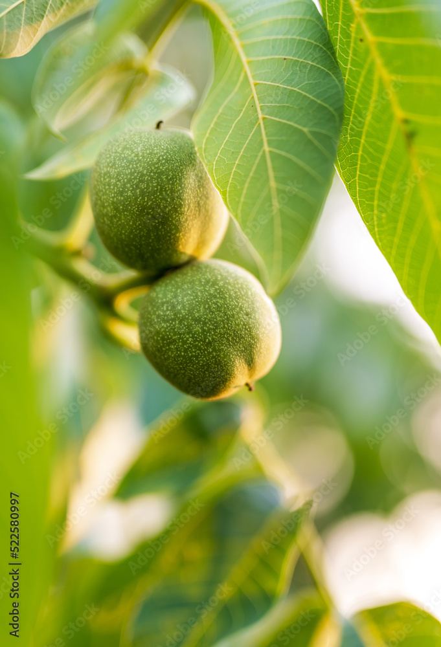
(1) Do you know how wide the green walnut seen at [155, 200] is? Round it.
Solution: 4 centimeters.
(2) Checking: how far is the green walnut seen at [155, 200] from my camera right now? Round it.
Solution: 26 centimeters.
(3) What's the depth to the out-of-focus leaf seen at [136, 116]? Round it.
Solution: 29 centimeters.
